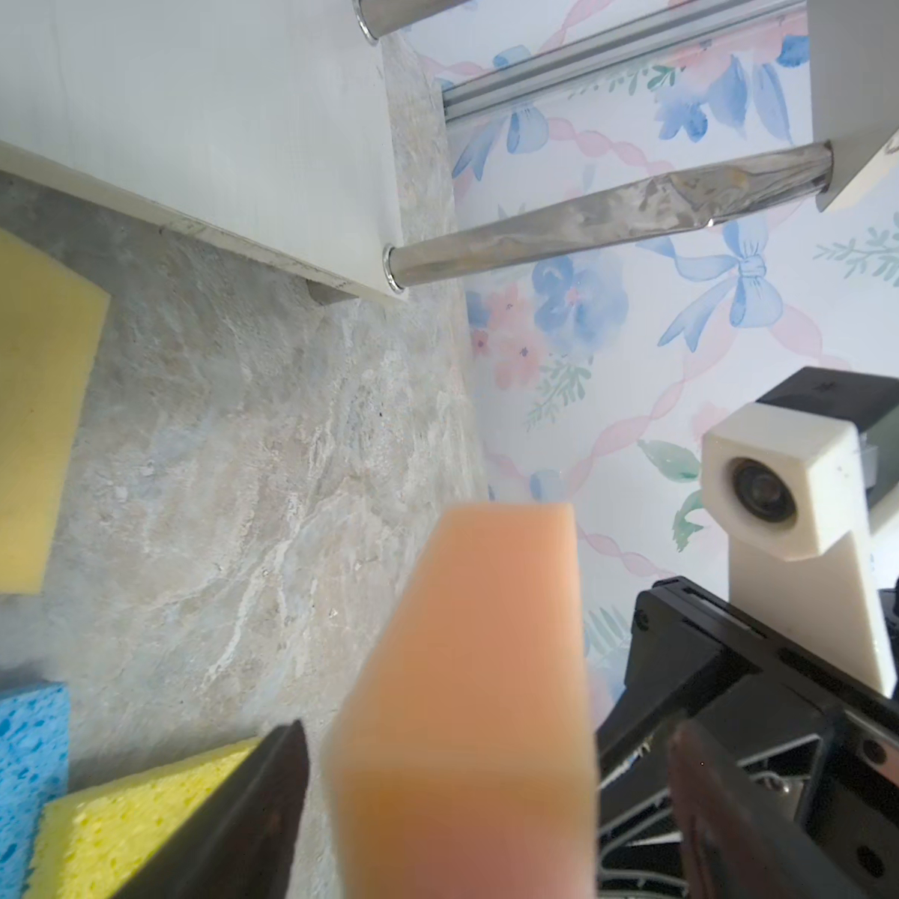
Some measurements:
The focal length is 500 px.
lateral correction for the pale yellow sponge at column 107, row 825: left
remaining stroke from the gripper tips to the pale yellow sponge at column 107, row 825: 51 mm
the shiny shelf post at column 697, row 198 L/R of the jaws: right
